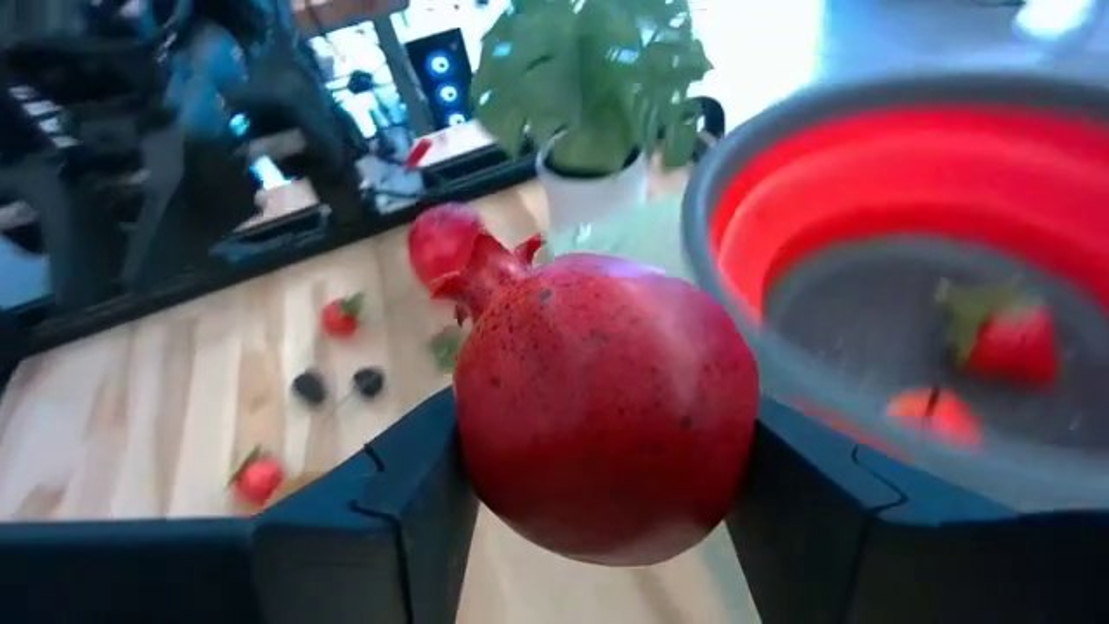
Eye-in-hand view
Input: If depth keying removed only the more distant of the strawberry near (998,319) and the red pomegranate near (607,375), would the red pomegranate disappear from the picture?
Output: No.
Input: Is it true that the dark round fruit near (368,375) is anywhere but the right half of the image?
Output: Yes.
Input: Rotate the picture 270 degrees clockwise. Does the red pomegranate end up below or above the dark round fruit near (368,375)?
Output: Above.
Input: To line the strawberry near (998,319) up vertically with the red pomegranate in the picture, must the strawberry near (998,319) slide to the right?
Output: No.
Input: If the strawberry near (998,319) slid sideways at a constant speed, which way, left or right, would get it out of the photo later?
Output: Left.
